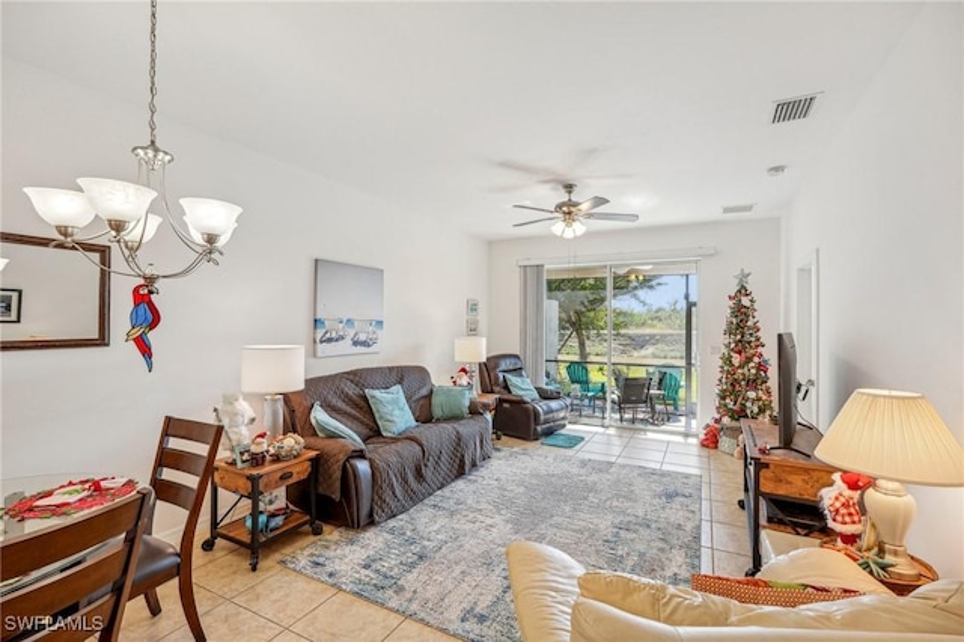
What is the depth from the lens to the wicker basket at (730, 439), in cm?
485.9
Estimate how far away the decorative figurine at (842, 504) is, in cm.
180.1
